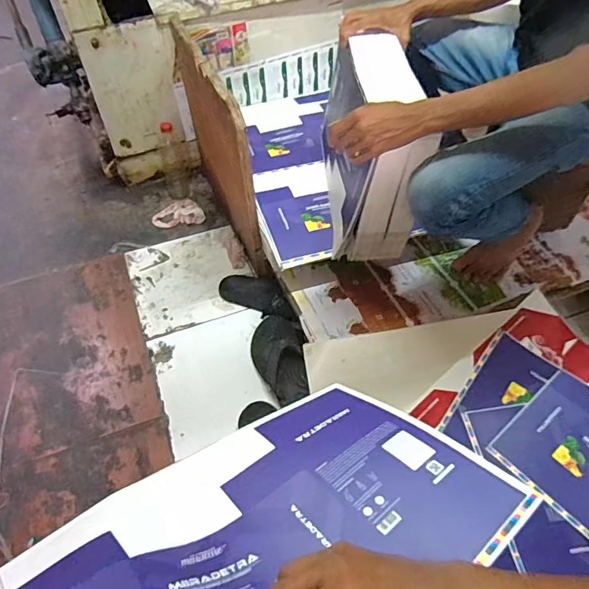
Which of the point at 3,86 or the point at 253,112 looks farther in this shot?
the point at 3,86

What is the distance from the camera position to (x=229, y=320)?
106.7cm

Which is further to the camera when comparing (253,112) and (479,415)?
(253,112)

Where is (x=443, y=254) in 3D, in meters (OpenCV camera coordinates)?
(0.343, -0.092, 1.076)

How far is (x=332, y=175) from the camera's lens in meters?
1.103

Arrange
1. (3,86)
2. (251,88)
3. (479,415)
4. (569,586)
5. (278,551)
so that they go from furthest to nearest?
(3,86)
(251,88)
(479,415)
(278,551)
(569,586)

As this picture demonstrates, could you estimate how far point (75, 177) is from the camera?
1400 millimetres

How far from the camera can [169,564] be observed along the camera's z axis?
0.391 meters

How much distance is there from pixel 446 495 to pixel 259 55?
3.948 ft

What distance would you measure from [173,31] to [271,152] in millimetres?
365

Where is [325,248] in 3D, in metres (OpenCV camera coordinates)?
(0.065, -0.098, 0.981)

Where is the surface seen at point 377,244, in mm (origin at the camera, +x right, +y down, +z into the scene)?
(163, -98, 922)

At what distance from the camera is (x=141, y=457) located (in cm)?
88.7

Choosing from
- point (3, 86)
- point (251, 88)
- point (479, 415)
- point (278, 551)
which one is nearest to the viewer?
point (278, 551)

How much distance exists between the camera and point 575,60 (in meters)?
0.679

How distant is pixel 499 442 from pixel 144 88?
1173 millimetres

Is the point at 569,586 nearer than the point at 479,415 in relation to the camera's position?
Yes

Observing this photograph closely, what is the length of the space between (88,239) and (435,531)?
113.4 centimetres

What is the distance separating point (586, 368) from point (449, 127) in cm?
59.4

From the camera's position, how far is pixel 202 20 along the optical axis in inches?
44.44

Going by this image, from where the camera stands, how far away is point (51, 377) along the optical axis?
97.1 cm

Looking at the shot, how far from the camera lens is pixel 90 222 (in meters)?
1.287

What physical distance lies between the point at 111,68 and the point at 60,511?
1.008m
